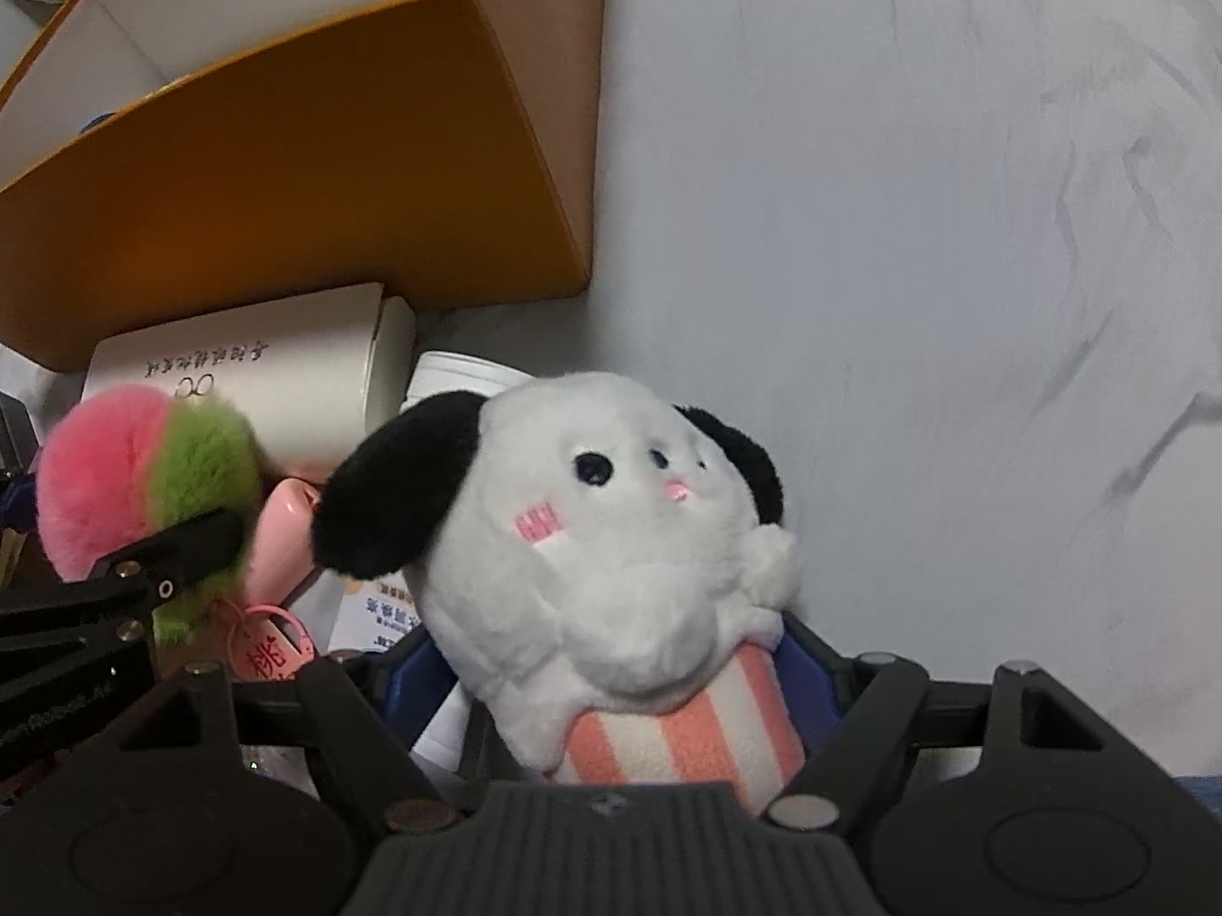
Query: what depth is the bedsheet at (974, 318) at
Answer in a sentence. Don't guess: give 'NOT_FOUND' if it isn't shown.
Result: The depth is 6.8 inches.
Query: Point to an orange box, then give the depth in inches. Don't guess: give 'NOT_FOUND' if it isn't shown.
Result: (318, 171), 5.3 inches
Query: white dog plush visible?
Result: yes
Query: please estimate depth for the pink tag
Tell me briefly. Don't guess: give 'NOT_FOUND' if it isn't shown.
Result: About 7.1 inches from the camera.
